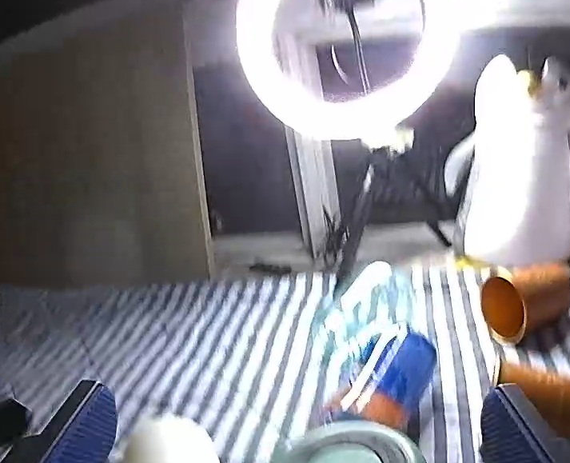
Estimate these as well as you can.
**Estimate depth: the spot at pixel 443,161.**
About 692 mm.

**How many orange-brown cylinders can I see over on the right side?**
Two of them

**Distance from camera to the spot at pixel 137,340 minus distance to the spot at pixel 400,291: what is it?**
About 114 mm.

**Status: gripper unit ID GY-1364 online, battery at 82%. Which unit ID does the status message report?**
GY-1364

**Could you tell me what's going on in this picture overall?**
A cloth-covered surface with white and dark stripes holds several items, including a blue and orange object, something clear and crinkly-looking, and orange-brown cylinders on the right. Behind them, a bright ring light stands on a dark stand, with a big white penguin-like figure beside it. Dark gripper fingers show at the lower edges.

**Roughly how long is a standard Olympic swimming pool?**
An Olympic swimming pool is 50 metres long.

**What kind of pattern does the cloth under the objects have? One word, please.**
Striped

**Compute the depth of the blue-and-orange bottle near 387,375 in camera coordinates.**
About 356 mm.

